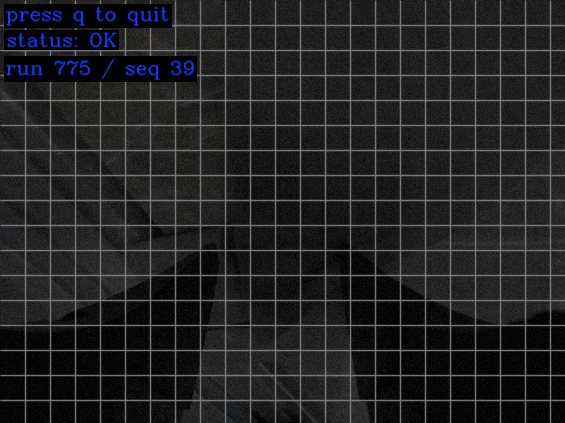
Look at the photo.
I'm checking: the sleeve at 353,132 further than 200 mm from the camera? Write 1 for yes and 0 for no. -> 0
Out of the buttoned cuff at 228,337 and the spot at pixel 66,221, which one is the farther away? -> buttoned cuff at 228,337
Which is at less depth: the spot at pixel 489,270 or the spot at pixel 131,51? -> spot at pixel 131,51
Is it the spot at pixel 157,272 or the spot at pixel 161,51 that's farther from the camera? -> spot at pixel 157,272
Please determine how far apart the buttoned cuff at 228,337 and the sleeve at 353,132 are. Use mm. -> 141
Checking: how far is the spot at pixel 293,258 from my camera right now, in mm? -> 154
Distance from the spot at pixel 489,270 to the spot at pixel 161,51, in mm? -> 176
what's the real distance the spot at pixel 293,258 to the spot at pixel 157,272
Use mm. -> 73
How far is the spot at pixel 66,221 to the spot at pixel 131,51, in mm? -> 91
